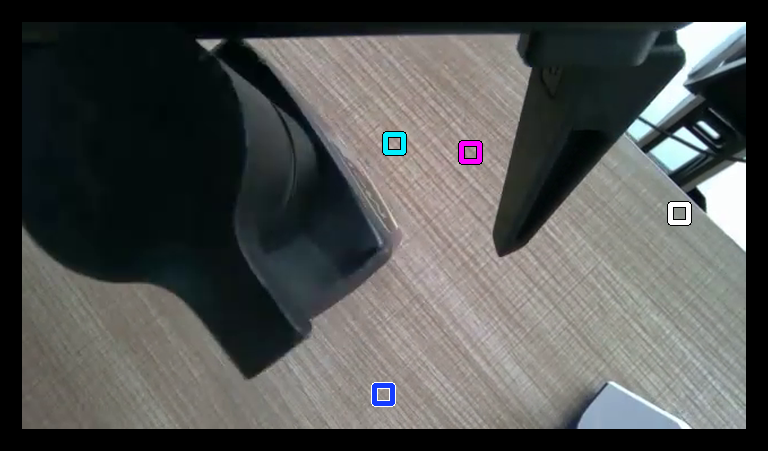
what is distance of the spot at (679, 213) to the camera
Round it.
18 centimetres
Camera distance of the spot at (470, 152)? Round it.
18 centimetres
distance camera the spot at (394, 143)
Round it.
18 centimetres
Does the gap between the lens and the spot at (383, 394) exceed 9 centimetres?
yep
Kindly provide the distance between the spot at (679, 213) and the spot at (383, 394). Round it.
17 centimetres
